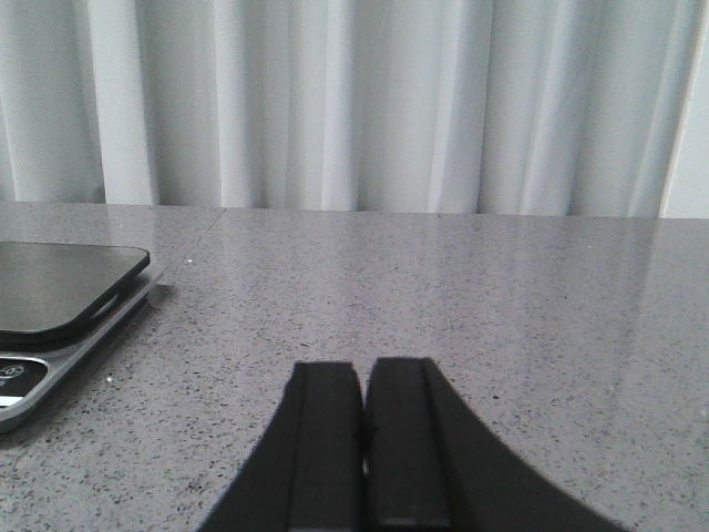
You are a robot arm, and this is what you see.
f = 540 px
lens-to-point at [193, 454] distance (cm) ... 26
sensor-to-point at [612, 153] distance (cm) ... 71
the point at [357, 385] depth (from camera) (cm) ... 10
depth to the point at [147, 377] (cm) ... 32
the point at [154, 479] depth (cm) ... 24
the point at [252, 385] depth value (cm) ... 32
the point at [365, 326] depth value (cm) ... 39
